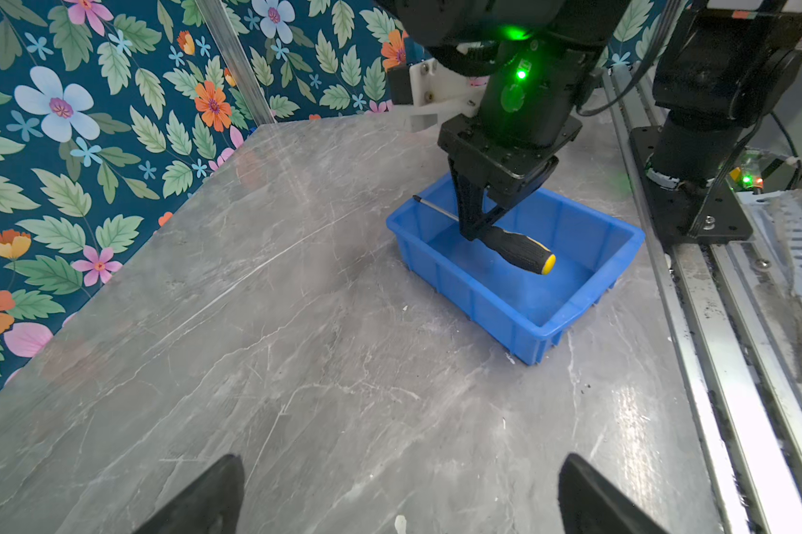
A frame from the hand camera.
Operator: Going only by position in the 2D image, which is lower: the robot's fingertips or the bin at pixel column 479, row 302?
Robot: the robot's fingertips
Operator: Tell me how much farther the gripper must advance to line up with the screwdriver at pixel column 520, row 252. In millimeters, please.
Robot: approx. 179 mm
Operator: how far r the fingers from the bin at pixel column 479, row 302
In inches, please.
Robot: approx. 7.8 in
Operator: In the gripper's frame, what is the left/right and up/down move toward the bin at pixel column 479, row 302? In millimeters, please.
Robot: right: 65 mm, down: 48 mm
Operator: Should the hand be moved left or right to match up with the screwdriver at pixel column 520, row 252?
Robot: right
